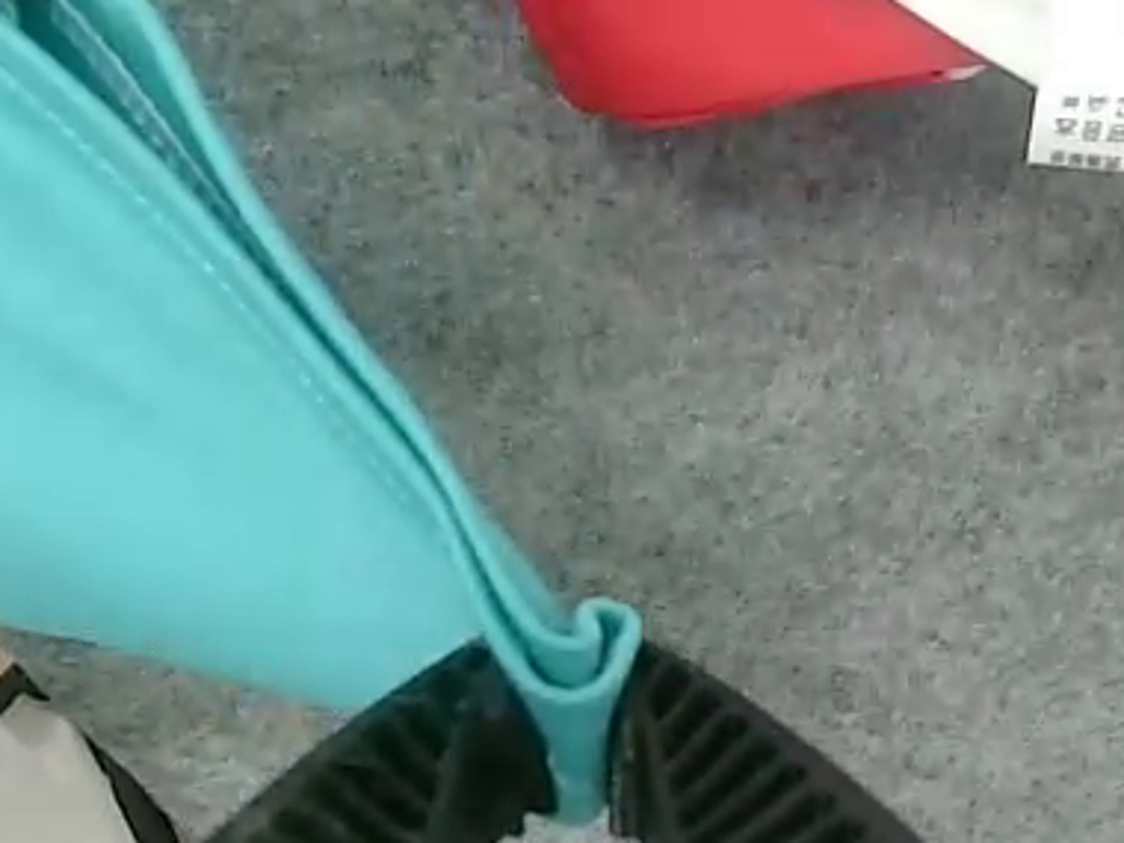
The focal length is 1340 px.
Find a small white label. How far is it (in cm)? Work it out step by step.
Position in the image: (1095, 102)
Edges: (1087, 171), (1105, 36)
Apparent size = sqrt((1105 - 1087)^2 + (171 - 36)^2) = 136 px
Physical size: about 1.6 cm
Distance = focal length * physical size / apparent size = 1340 * 1.6 / 136 = 15.8 cm
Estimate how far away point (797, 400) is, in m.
0.23
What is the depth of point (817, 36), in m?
0.17
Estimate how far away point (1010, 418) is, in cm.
23.6
